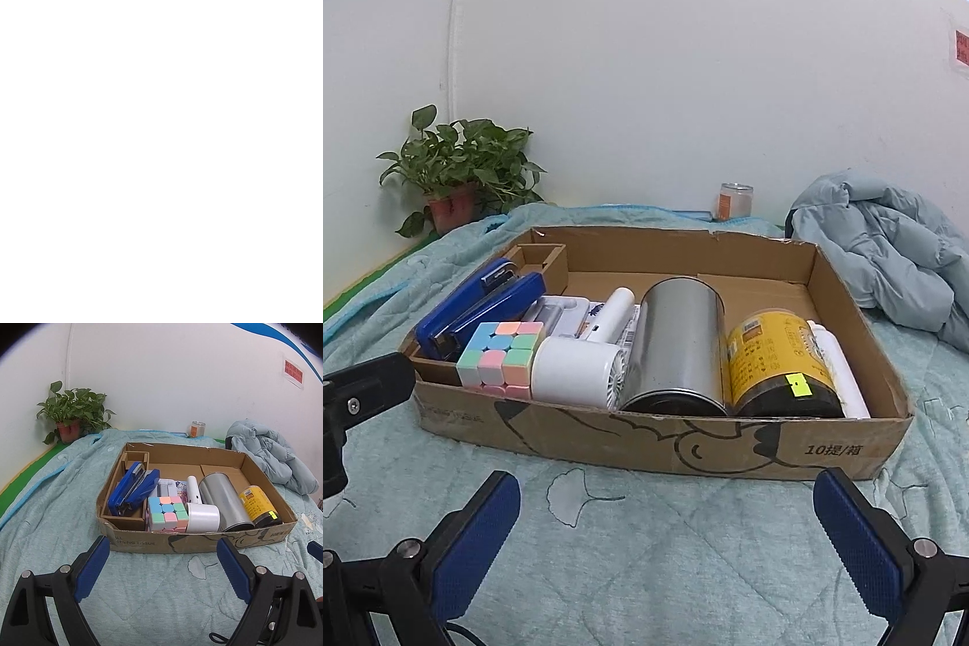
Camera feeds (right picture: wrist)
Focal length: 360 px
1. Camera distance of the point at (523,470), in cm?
25.2 cm from the camera.
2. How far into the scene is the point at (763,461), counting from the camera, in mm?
Somewhere near 231 mm.
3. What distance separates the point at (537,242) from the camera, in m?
The camera is 0.526 m from the point at (537,242).
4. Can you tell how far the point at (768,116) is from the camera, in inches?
The camera is 30.1 in from the point at (768,116).
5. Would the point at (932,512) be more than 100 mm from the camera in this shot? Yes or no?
Yes.
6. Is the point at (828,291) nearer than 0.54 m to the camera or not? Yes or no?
Yes.
